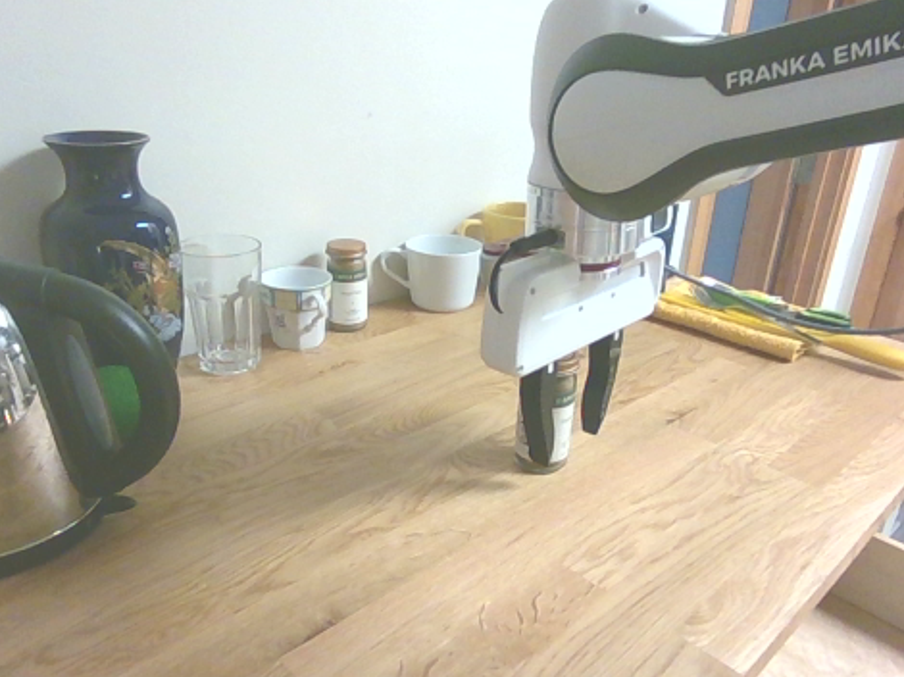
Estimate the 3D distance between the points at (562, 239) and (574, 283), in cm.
3.9
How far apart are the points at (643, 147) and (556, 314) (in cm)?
18.3
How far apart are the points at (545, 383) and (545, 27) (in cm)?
25.4
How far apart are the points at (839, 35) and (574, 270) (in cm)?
24.9
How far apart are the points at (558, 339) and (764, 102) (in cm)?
24.5
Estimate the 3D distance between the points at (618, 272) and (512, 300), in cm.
12.8
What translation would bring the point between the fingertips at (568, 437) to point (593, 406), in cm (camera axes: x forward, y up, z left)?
1.6, 2.6, -2.5
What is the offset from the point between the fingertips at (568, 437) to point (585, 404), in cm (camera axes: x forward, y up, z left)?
2.2, 2.7, -1.9
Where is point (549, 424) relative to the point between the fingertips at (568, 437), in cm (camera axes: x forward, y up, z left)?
-4.9, 1.6, 2.3
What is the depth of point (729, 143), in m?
0.366
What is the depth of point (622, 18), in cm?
48.0
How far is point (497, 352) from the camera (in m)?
0.538
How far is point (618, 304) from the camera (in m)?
0.612
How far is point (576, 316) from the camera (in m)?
0.571
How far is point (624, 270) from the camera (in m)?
0.608
